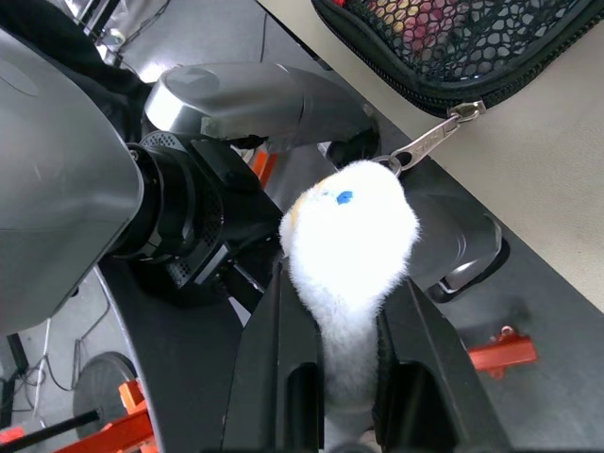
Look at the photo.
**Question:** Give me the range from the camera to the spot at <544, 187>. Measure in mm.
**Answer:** It's 148 mm away.

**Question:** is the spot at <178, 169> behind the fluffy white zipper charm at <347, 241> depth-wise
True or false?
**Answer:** true

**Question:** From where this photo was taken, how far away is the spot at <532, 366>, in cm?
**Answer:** The camera is 72 cm from the spot at <532, 366>.

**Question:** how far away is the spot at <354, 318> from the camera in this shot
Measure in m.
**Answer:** Close to 0.07 m.

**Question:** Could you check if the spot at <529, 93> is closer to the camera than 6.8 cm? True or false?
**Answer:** false

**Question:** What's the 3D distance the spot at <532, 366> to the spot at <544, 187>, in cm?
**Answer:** ~73 cm

